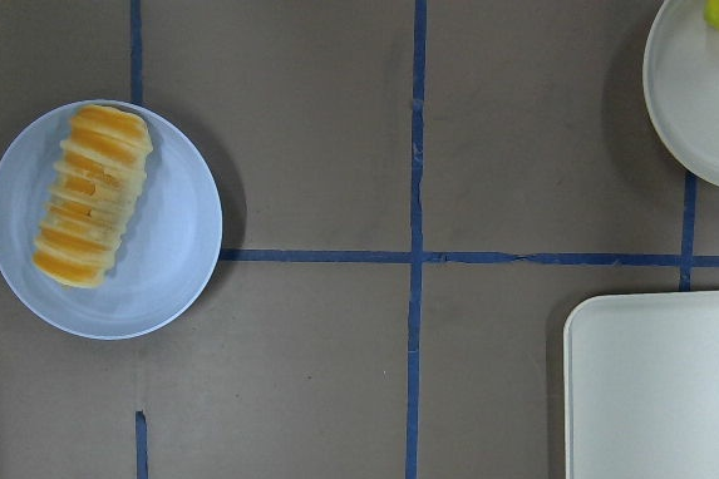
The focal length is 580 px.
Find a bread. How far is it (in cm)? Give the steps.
Pixel: (94, 191)
Endpoints: (67, 283), (118, 109)
Apparent span = √((118 - 67)² + (283 - 109)²) = 181 px
Physical span ≈ 14.9 cm
Depth = focal length × physical span / apparent span = 580 × 14.9 / 181 = 47.7 cm
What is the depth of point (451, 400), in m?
0.529
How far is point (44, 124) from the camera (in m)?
0.484
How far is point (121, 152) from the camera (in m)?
0.471
